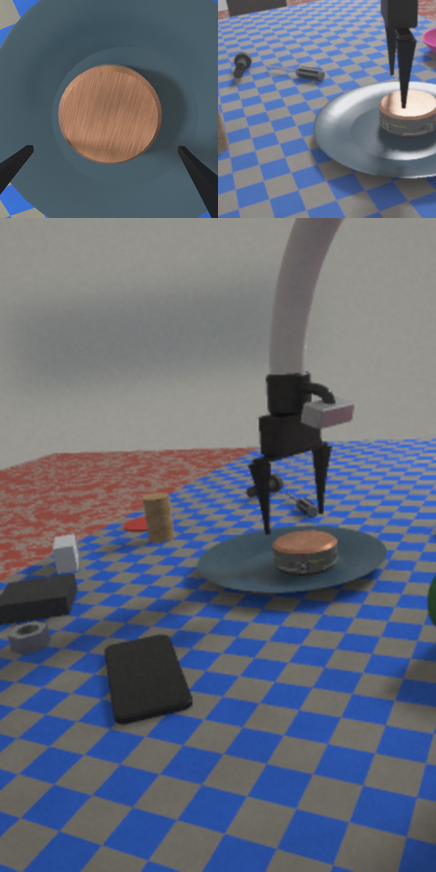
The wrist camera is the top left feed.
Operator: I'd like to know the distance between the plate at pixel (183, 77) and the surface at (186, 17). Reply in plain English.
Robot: About 0.052 m, straight-line.
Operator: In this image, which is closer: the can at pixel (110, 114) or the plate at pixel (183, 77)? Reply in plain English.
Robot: The can, I think.
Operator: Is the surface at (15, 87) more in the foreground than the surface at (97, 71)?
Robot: No.
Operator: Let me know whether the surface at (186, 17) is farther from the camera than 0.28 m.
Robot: No.
